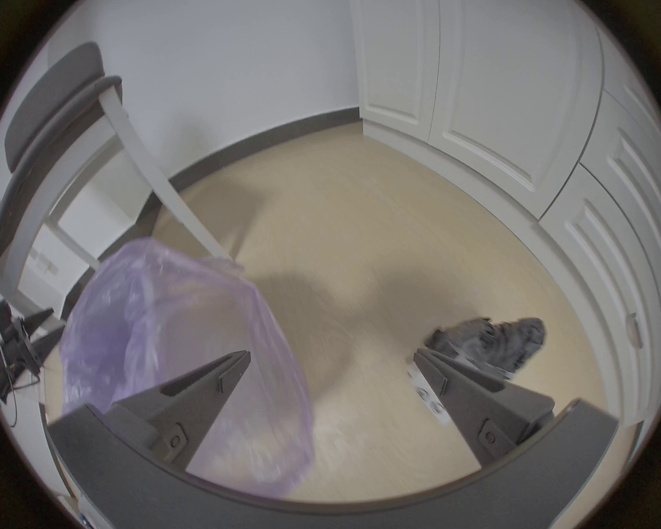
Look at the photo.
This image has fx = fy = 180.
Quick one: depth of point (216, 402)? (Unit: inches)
The distance between the lens and point (216, 402) is 2 in.

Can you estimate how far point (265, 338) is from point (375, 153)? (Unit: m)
From point (375, 153) to point (265, 338) it is 0.72 m.

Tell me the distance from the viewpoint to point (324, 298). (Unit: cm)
Seen from the camera, point (324, 298) lies at a depth of 33 cm.

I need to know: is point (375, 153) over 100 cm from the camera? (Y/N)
N

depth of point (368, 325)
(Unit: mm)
Point (368, 325) is at a depth of 296 mm.

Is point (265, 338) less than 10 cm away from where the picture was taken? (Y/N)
N

